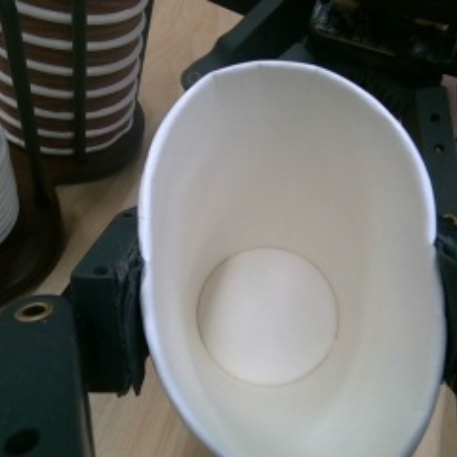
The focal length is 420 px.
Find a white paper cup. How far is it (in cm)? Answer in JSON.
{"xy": [292, 290], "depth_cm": 14.4}
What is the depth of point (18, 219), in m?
0.218
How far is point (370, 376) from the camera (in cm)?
9.0
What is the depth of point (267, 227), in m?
0.140
